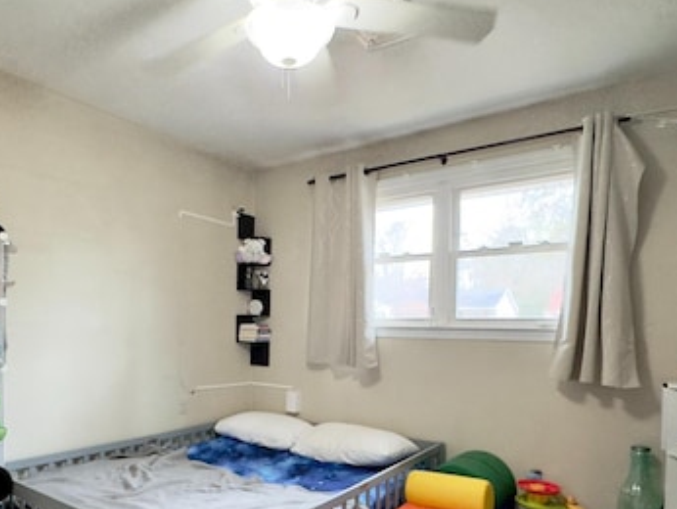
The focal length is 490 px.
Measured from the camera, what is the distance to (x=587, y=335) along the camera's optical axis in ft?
8.57

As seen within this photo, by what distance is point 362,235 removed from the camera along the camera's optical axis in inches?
130

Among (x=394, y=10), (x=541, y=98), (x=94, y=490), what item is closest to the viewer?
(x=394, y=10)

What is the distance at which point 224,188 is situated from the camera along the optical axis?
3689 millimetres

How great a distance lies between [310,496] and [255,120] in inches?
84.5

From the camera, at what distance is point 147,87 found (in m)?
2.60

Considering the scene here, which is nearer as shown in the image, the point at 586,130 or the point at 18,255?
the point at 18,255

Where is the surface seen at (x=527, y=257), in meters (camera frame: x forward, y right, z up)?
(3.01, 1.03, -0.06)

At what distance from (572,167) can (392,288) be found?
118cm

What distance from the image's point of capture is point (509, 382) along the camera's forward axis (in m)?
2.91

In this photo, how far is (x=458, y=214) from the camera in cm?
322

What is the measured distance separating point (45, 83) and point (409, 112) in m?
1.97

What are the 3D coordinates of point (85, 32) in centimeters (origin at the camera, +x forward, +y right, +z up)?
(213, -108, 92)

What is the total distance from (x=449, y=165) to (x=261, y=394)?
6.85 feet

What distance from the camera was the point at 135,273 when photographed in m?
2.95

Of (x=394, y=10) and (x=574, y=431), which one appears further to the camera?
(x=574, y=431)

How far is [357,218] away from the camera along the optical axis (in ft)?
10.9

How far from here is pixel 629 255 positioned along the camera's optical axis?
2.67 m

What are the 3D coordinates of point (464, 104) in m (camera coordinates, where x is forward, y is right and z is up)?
(3.00, 0.65, 0.77)

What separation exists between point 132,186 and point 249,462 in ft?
5.99

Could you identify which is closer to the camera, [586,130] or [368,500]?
[368,500]

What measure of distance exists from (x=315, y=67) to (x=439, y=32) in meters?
0.84

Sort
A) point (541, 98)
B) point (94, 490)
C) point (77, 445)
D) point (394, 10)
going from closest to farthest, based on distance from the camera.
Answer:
point (394, 10) → point (94, 490) → point (77, 445) → point (541, 98)
